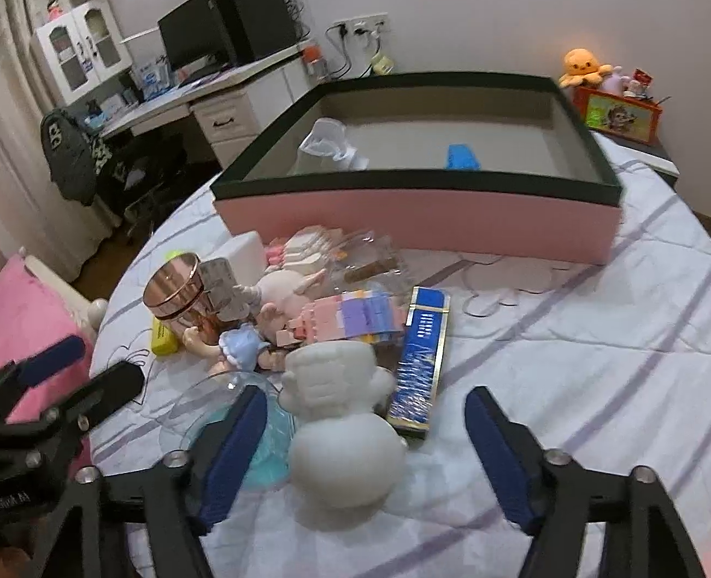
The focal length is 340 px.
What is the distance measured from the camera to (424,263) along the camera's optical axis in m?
0.21

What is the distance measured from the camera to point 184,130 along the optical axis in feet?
6.24

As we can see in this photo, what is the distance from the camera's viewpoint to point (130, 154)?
1.46m

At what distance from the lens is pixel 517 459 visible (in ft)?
0.23

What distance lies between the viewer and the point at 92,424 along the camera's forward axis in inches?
3.59

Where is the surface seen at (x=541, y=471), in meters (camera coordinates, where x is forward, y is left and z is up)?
(0.065, -0.046, -0.044)

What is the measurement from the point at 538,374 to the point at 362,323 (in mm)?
91

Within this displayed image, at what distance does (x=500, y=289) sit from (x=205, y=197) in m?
0.32

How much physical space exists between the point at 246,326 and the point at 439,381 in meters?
0.11

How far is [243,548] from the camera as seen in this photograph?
11.7 cm

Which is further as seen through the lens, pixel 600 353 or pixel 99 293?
pixel 99 293

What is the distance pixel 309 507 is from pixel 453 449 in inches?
2.79

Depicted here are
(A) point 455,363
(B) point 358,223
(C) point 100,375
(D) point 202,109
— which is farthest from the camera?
(D) point 202,109

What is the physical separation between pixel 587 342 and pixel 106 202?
2.15 metres

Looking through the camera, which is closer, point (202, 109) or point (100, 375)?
point (100, 375)

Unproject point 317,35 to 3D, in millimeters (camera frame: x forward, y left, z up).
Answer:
(1206, 180, 1149)

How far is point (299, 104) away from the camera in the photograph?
33.0cm

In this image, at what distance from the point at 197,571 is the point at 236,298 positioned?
15.8 cm

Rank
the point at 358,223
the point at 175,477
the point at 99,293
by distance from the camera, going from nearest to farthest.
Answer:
the point at 175,477, the point at 358,223, the point at 99,293

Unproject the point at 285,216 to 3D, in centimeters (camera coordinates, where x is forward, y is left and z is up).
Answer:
(23.2, 5.0, 5.2)

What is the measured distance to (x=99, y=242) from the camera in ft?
6.58

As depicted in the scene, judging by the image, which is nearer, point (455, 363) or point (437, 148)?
point (455, 363)

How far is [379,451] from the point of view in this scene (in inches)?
4.50
